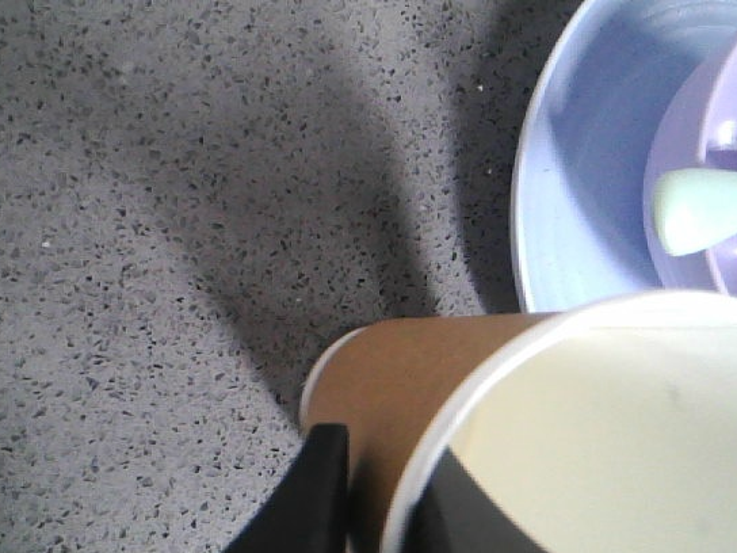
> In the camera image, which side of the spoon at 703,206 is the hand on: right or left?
left
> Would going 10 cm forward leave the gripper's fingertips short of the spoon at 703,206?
no
